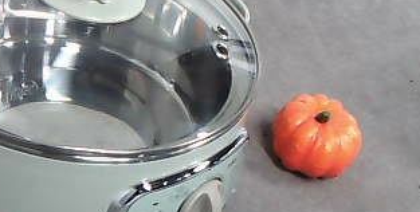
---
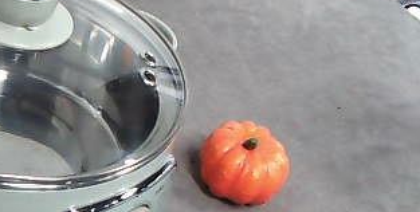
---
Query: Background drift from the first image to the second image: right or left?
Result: left
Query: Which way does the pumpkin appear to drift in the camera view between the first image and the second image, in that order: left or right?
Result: left
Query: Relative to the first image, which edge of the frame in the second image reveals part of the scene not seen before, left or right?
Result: right
